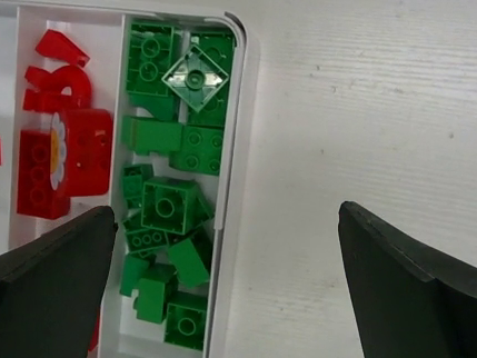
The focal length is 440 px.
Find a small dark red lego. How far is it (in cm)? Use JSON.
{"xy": [55, 45], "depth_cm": 31.7}
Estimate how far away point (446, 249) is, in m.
0.305
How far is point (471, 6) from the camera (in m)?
0.289
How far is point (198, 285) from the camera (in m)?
0.298
